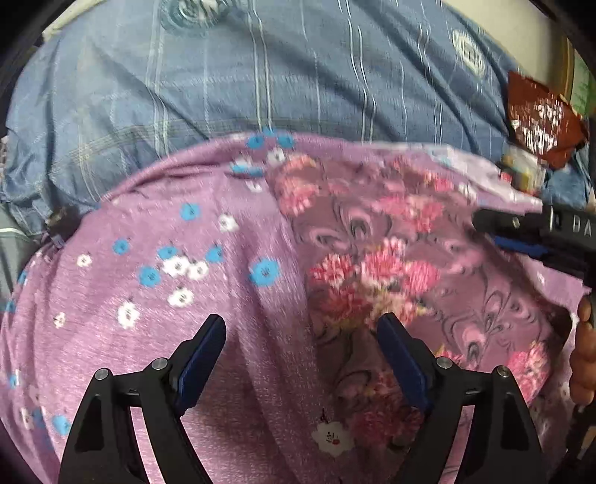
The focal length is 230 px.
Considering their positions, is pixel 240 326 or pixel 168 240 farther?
pixel 168 240

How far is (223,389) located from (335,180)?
19.2 centimetres

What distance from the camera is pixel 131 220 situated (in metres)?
0.212

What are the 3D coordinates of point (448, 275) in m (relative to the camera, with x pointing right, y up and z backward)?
(0.097, -0.014, -0.129)

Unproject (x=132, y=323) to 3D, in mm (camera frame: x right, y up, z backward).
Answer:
(-124, -51, -130)

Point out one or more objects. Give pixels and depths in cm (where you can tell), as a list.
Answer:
- purple bedsheet [156,298]: 14.8 cm
- red-brown foil packet [539,114]
- blue plaid quilt [298,73]: 24.1 cm

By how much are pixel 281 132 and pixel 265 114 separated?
0.033 meters

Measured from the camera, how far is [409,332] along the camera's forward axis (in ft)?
0.366

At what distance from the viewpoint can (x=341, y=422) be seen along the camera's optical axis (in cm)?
10.1

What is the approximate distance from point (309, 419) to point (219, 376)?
57mm

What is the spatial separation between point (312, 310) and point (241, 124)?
0.816 feet

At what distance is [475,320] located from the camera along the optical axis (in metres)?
0.107

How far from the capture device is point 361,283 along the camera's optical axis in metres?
0.130

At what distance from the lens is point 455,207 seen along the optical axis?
161mm

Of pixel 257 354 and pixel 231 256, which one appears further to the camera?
pixel 231 256

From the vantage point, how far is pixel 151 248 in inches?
7.29

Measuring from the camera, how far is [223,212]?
218mm

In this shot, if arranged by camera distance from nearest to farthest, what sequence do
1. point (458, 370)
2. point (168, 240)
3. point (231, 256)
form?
point (458, 370), point (231, 256), point (168, 240)
